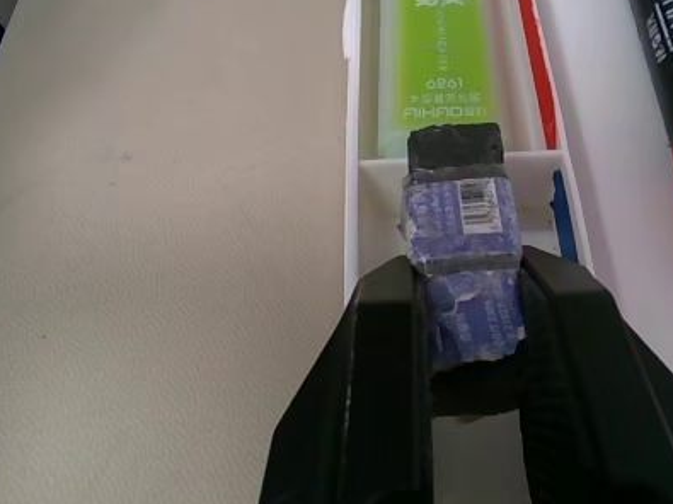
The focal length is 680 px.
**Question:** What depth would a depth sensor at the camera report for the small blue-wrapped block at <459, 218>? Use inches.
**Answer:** The depth is 3.6 inches.

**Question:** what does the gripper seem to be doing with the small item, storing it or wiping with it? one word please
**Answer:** storing

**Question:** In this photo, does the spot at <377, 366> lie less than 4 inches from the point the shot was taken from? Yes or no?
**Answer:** yes

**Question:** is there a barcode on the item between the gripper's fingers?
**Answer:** yes, there is

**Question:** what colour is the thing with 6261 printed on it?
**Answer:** it's bright green.

